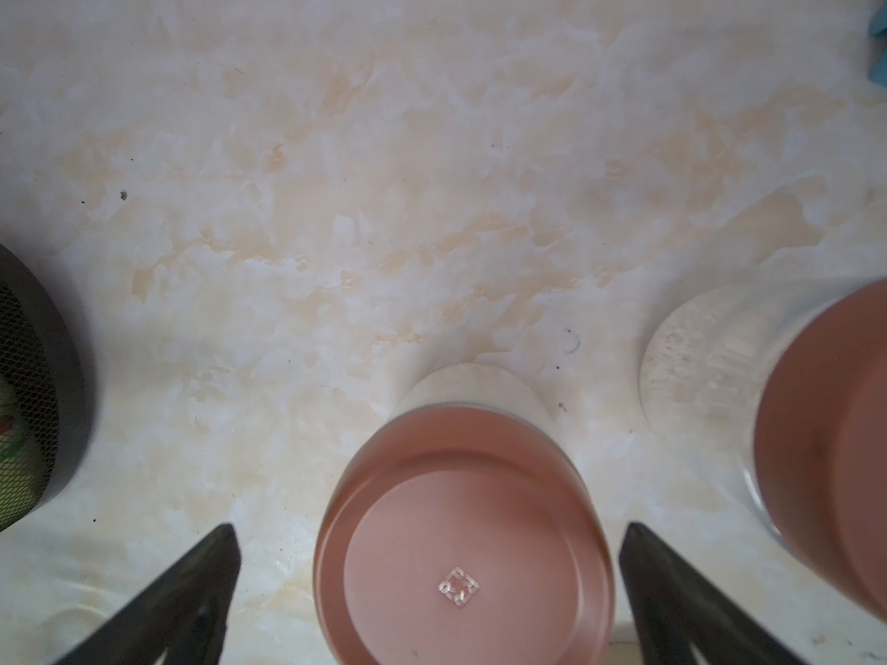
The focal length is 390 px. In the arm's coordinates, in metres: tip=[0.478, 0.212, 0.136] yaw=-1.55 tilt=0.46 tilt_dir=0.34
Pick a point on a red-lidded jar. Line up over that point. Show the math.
Red-lidded jar: pixel (462, 551)
Spot straight below the gripper: (433, 544)
Gap right in the picture: about 0.007 m
Gap up in the picture: about -0.001 m
Picture right, in the arm's axes = (cos(yaw), sin(yaw)) = (cos(-1.55), sin(-1.55)) = (0.021, -1.000)
Picture up, in the arm's axes = (-sin(yaw), cos(yaw)) = (1.000, 0.021)
Move = gap right * picture right + gap up * picture up = 0.007 * (0.021, -1.000) + (-0.001) * (1.000, 0.021) = (-0.001, -0.007) m
Target = tip + move = (0.478, 0.212) + (-0.001, -0.007) = (0.477, 0.205) m
Length of the move = sqrt((-0.001)^2 + (-0.007)^2) = 0.007 m
Lined up already (within 0.02 m)? 0.007 < 0.02, so yes
